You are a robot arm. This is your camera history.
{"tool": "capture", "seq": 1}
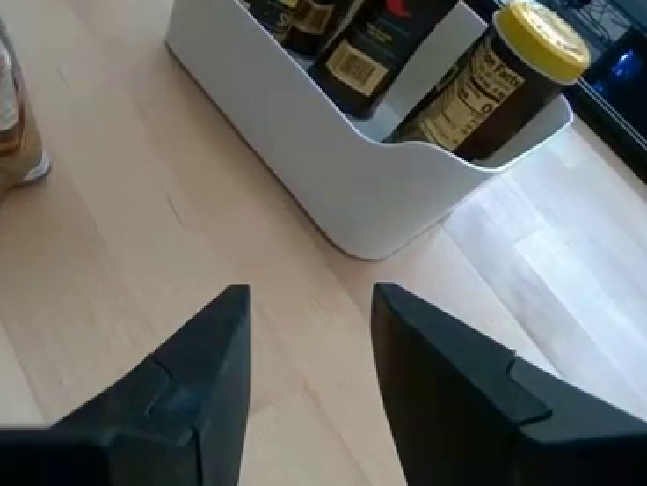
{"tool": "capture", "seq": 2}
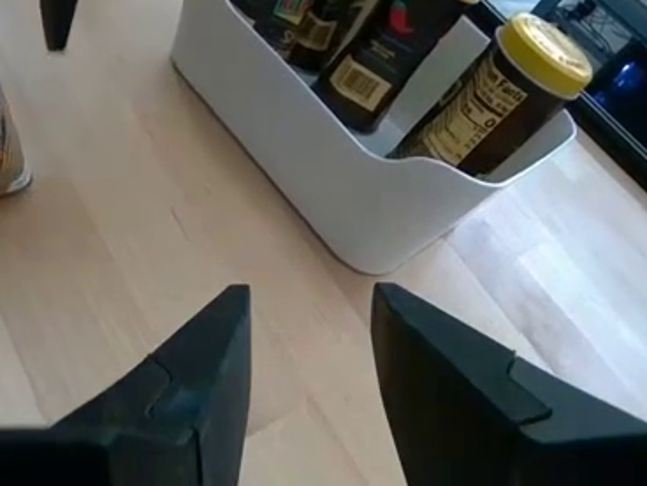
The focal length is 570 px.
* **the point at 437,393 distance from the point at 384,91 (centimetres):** 26.1
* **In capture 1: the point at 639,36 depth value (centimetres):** 284.3
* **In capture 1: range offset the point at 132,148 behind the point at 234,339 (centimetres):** 17.7
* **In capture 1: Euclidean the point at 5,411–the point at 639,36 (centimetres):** 328.9
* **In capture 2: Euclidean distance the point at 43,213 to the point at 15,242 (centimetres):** 1.8
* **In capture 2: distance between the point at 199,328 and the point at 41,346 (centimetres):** 13.7
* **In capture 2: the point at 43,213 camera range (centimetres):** 22.1
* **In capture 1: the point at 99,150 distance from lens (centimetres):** 24.7
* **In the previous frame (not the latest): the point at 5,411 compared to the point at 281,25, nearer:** point at 5,411
